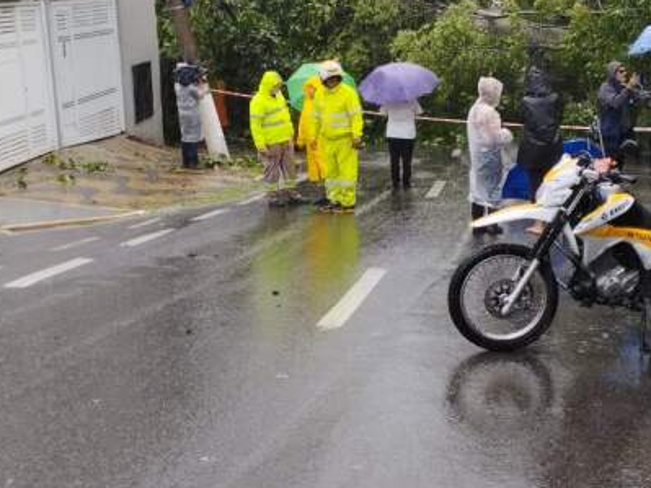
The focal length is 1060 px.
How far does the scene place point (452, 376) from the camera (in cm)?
645

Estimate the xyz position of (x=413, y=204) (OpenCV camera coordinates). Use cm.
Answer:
(113, -50, 1355)

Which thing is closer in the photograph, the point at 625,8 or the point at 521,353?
the point at 521,353

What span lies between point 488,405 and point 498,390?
26cm

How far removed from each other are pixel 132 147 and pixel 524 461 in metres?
15.2

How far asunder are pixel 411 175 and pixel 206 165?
3.98 metres

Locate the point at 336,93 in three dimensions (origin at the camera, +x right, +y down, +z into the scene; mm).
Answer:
(140, -1830, 12818)

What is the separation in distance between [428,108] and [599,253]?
16739 millimetres

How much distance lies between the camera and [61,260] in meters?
10.5

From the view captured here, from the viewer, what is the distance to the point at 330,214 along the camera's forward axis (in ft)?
42.8

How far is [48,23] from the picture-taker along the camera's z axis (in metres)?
17.3

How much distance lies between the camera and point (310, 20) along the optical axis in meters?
24.6

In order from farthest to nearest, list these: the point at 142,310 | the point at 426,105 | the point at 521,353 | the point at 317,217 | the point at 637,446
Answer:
the point at 426,105, the point at 317,217, the point at 142,310, the point at 521,353, the point at 637,446

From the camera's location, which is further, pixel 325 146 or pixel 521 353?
pixel 325 146

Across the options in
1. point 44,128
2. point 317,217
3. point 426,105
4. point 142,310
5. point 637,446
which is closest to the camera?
point 637,446

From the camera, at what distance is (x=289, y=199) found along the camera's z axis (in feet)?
46.2

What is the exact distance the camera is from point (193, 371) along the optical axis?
670 cm

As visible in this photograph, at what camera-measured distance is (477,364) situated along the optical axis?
21.9 feet

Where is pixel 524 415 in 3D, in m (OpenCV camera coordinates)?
(1.09, 0.93, 5.80)

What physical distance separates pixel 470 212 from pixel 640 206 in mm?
5057

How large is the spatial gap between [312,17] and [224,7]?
206 centimetres

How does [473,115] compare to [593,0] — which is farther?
[593,0]

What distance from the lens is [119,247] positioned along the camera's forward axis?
11.3m
